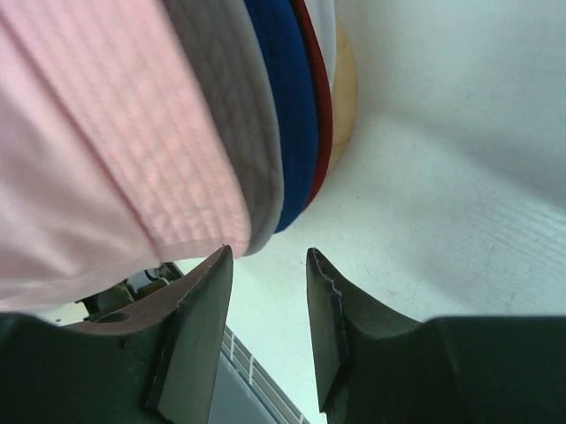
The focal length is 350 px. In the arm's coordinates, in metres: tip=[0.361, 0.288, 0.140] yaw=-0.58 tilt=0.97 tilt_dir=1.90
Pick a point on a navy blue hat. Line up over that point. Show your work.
Navy blue hat: pixel (274, 19)
Spot straight below the gripper: (415, 201)
Offset right in the image ~ -0.011 m
Offset up in the image ~ 0.093 m
Image right, in the arm's axes = (cos(yaw), sin(yaw)) = (cos(-0.58), sin(-0.58)) = (0.836, -0.548)
Image up, in the arm's axes = (-sin(yaw), cos(yaw)) = (0.548, 0.836)
Move = offset right * image right + offset up * image up = -0.011 * (0.836, -0.548) + 0.093 * (0.548, 0.836) = (0.042, 0.084) m
Goal = tip + move = (0.361, 0.288) + (0.042, 0.084) = (0.403, 0.372) m
Length of the move = sqrt(0.042**2 + 0.084**2) = 0.094 m
Lined up before the move (within 0.02 m)? 0.094 >= 0.02, so no
